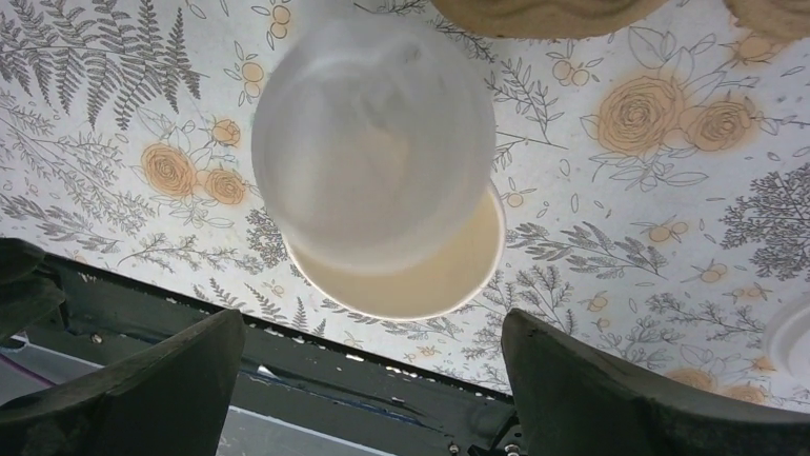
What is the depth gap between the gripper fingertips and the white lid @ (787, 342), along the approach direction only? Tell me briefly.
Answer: Something like 0.068 m.
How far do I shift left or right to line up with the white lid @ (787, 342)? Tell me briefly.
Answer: For the white lid @ (787, 342): 0.279 m right.
